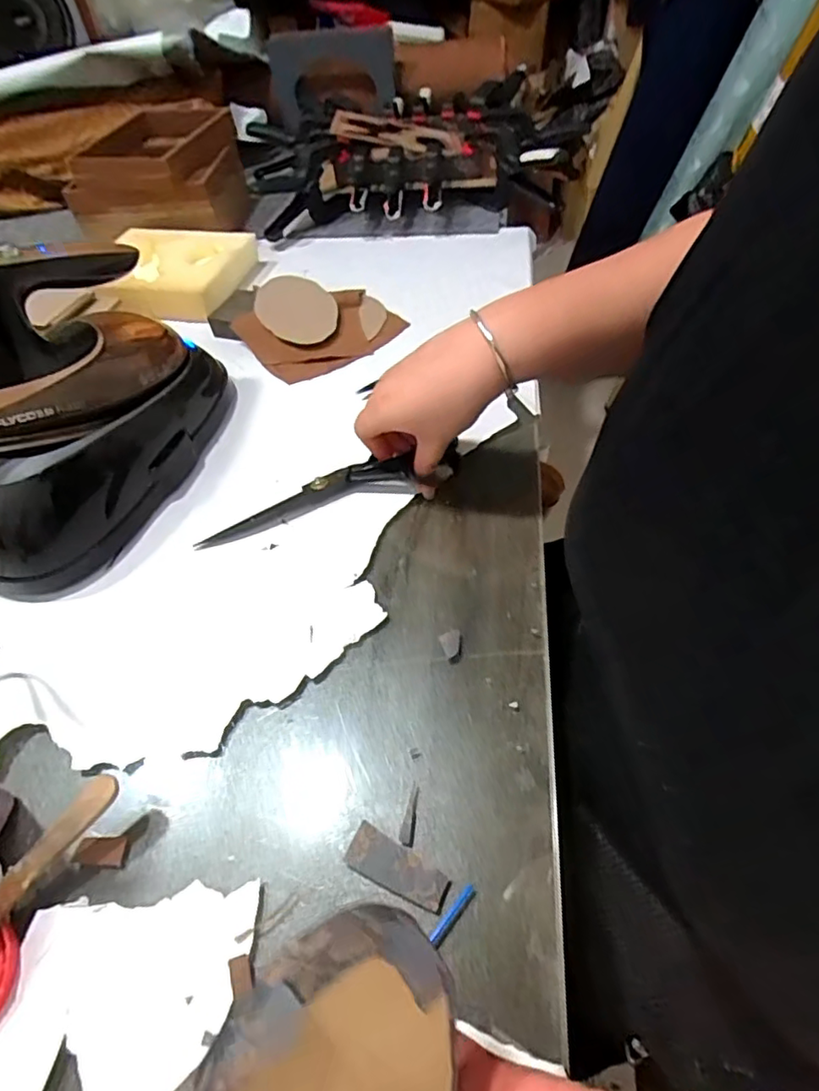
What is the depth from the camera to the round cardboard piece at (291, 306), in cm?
66.3
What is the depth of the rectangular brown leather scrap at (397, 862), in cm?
33.1
